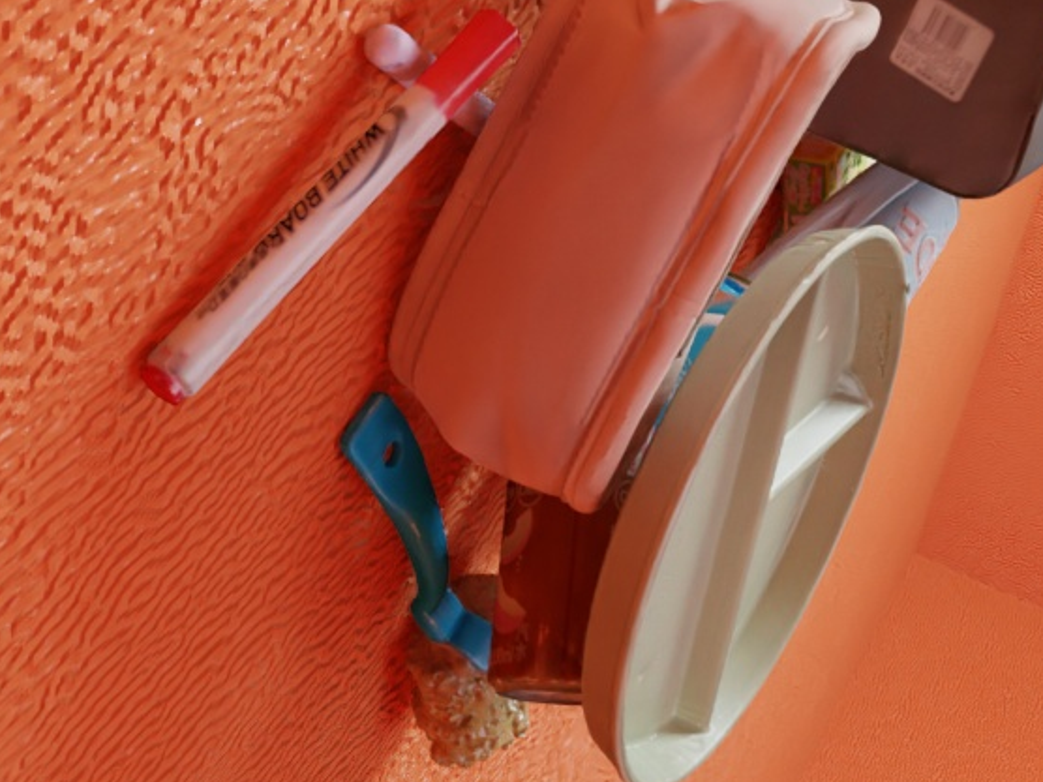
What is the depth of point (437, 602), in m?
0.656
